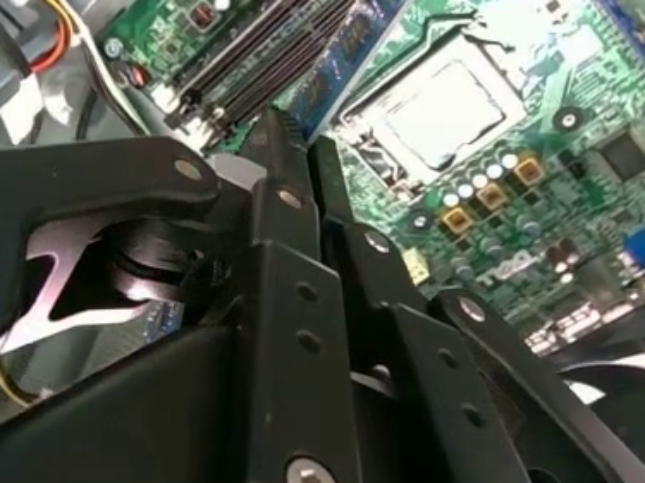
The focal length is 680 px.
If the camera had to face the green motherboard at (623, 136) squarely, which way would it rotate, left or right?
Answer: right
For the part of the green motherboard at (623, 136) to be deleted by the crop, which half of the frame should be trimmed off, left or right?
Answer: right
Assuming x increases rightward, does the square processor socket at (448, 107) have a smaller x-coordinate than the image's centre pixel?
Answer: no
